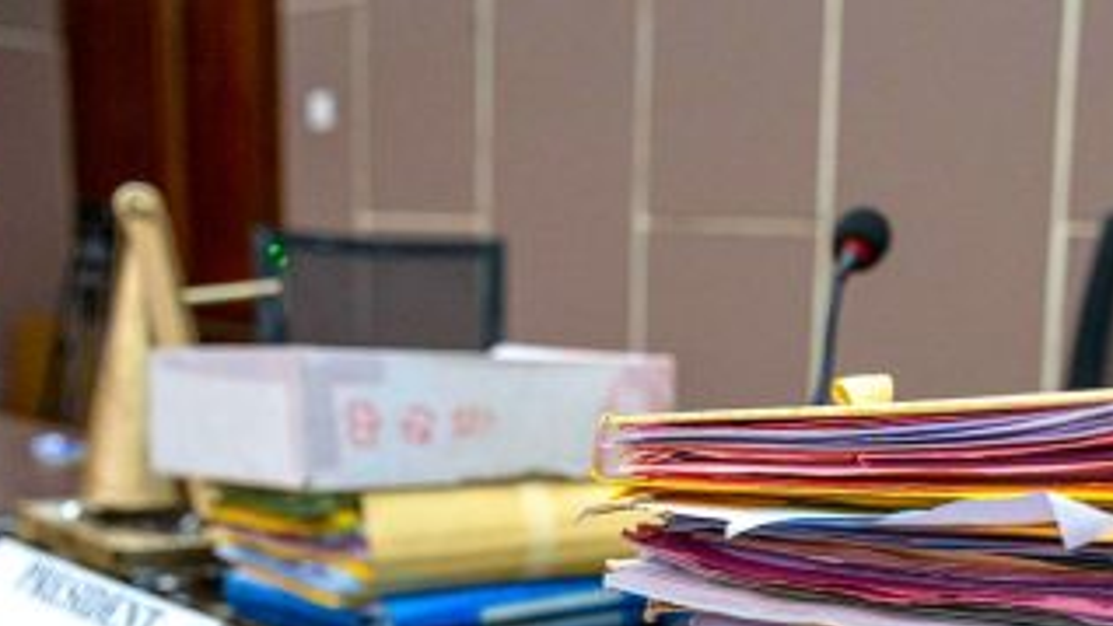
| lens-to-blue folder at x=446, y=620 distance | 1.30 m. |
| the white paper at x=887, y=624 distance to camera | 0.73 m. |
